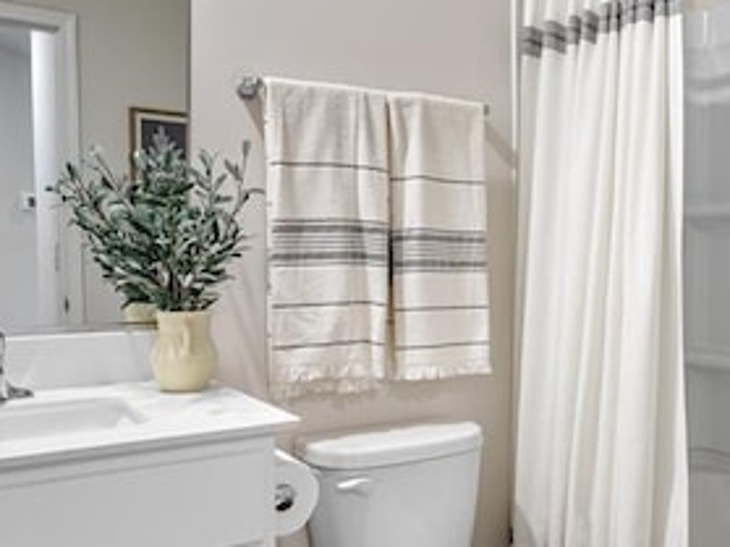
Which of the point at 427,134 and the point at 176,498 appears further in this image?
the point at 427,134

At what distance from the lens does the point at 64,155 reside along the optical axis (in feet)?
5.75

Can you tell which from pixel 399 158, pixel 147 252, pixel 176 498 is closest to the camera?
pixel 176 498

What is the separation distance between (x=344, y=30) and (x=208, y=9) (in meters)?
0.33

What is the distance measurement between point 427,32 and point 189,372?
1087 mm

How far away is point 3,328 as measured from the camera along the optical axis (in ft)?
5.50

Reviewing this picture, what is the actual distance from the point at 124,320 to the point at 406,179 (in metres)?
0.74

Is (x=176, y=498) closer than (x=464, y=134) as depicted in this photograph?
Yes

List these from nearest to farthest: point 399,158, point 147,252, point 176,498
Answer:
point 176,498 → point 147,252 → point 399,158

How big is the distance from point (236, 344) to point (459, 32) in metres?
1.03

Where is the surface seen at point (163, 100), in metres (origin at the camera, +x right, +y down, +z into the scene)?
(-0.43, -0.38, 1.80)

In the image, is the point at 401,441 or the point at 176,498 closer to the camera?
the point at 176,498

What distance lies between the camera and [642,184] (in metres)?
1.71

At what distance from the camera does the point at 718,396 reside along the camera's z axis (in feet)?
7.68

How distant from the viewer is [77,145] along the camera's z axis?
69.5 inches

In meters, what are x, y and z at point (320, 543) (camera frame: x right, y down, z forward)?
(-0.10, 0.62, 1.80)

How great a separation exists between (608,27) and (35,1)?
1.27m

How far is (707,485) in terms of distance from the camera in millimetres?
2285

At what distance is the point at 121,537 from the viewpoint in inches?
48.3

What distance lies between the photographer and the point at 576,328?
74.4 inches

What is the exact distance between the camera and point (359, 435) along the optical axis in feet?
6.11

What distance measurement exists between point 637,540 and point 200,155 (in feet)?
4.26

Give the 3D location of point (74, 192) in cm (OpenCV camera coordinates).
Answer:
(-60, -17, 174)
